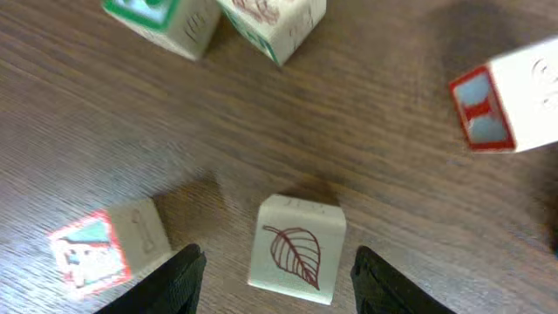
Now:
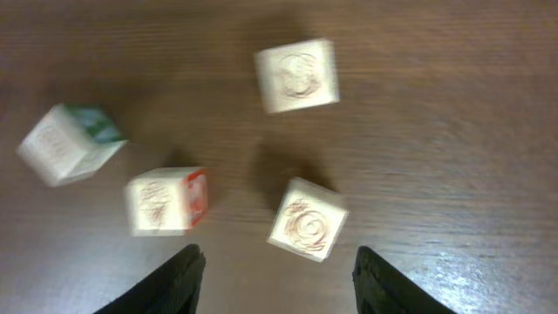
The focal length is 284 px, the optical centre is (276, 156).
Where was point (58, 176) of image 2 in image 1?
[522, 144]
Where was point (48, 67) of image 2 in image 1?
out of view
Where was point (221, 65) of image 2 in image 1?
out of view
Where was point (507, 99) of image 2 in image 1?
out of view
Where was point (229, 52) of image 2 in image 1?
out of view
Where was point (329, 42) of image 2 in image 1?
out of view
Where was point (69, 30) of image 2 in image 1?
out of view
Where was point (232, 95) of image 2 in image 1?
out of view
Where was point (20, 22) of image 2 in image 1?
out of view
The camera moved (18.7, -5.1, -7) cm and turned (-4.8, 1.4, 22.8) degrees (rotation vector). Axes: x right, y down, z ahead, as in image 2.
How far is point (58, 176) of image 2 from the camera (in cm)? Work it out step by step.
Same point in image 1: (522, 144)
Lens distortion: small
Without the rotation = (522, 144) rotated by (4.8, -1.4, -22.8) degrees = (487, 28)
Disparity in x = 487 - 58 = 429 px
Pixels from centre = 487 - 276 = 211 px
Depth = (focal length · move right - pixels from centre · move ahead) / disparity = (284 · 18.7 - 211 · (-7)) / 429 = (5310.8 - (-1477)) / 429 = 6787.8 / 429 = 15.8 cm
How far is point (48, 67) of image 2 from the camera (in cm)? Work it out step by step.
Same point in image 1: out of view, so can't triangulate
Depth ≈ 18.0 cm
